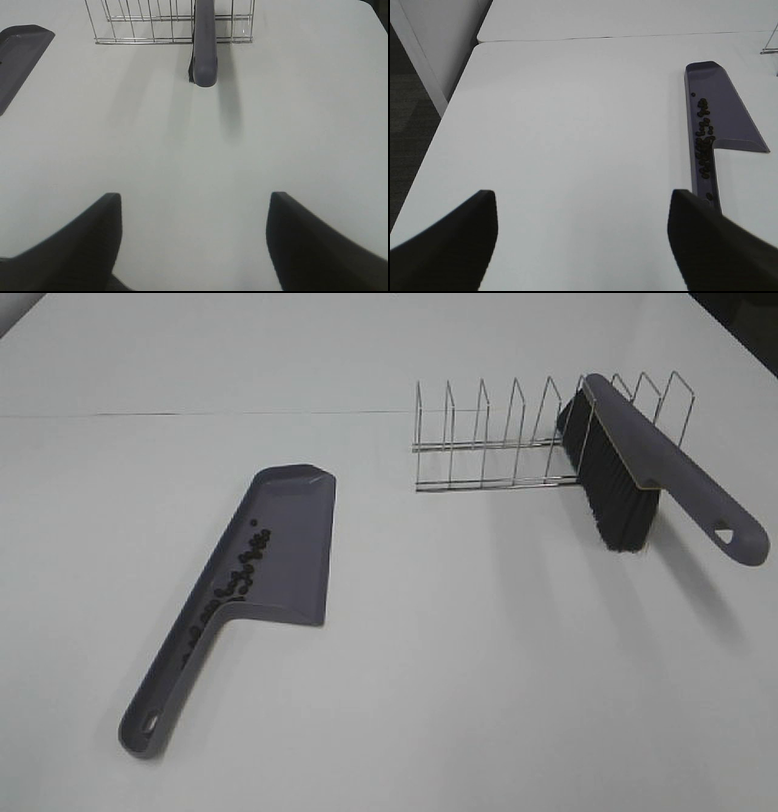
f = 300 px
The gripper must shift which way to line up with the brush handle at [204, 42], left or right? In this image, the brush handle at [204, 42] sits on the gripper's right.
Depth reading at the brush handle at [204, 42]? From where the picture was taken, the brush handle at [204, 42] is about 14.1 inches away.
